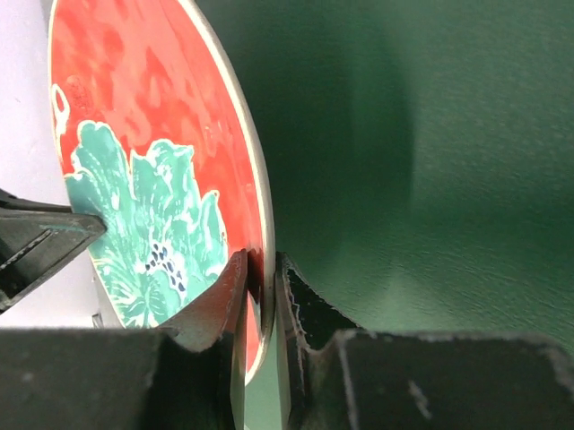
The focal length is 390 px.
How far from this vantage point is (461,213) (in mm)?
125

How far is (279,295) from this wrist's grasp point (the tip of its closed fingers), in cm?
4.2

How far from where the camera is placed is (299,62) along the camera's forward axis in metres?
0.16

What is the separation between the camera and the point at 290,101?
0.17 meters

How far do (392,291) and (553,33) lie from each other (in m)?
0.10

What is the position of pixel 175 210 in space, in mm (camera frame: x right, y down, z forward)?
(-56, -2, 193)

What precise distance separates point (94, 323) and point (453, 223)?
79.7 centimetres

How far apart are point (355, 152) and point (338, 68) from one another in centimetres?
3.3

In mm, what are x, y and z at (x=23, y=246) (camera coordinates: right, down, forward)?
(-179, 22, 253)

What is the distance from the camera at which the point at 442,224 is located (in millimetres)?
131

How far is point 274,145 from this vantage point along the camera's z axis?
0.19m

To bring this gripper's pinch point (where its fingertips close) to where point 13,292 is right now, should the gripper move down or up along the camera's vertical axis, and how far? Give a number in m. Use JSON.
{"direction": "down", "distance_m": 0.036}

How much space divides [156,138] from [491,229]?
14.8cm

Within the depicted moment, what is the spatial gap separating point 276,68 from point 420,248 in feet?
0.33

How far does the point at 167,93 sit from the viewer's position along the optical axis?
16.4cm

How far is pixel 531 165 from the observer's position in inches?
4.22

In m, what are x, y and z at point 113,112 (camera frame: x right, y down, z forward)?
(-0.095, -0.056, 0.207)

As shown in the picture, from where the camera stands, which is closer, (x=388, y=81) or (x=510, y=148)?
(x=510, y=148)

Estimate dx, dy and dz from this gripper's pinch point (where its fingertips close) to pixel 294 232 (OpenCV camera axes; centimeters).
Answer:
(1.3, -0.9, 4.3)

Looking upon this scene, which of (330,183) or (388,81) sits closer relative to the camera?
(388,81)

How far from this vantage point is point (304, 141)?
17.2 centimetres

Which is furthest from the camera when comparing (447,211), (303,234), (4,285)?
(4,285)

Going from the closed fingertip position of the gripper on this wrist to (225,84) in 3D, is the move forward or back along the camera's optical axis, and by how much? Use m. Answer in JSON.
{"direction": "back", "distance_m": 0.032}

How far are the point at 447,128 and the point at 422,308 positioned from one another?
65 millimetres

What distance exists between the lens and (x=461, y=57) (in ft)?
0.37

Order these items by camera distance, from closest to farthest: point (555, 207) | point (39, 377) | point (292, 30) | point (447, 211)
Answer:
1. point (39, 377)
2. point (555, 207)
3. point (447, 211)
4. point (292, 30)

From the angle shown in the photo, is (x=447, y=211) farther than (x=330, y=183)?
No
